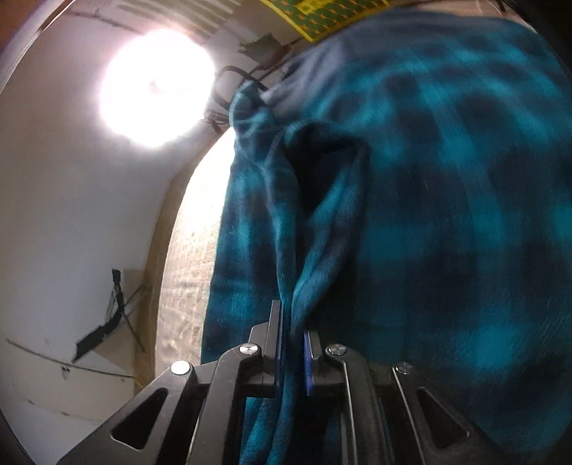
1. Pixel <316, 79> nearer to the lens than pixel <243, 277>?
No.
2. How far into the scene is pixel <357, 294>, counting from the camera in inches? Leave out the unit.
4.7
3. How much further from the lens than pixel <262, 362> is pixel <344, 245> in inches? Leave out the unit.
1.9
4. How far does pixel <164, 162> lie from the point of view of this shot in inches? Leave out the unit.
82.5
